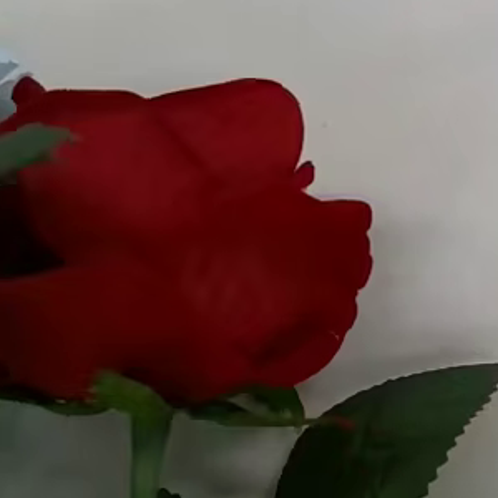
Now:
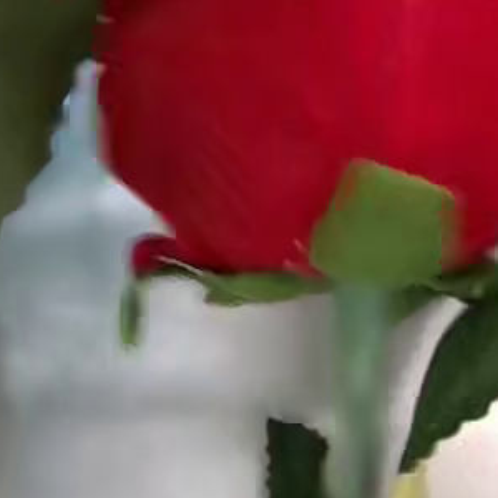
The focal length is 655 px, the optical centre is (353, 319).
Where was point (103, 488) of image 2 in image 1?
out of view
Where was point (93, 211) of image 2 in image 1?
out of view
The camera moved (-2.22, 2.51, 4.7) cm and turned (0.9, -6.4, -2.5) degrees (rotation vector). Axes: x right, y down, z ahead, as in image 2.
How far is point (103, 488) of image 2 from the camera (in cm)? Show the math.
In image 1: out of view, so can't triangulate
Depth by eye ≈ 12.5 cm
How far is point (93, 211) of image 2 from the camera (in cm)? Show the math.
In image 1: out of view, so can't triangulate
Depth by eye ≈ 13.8 cm
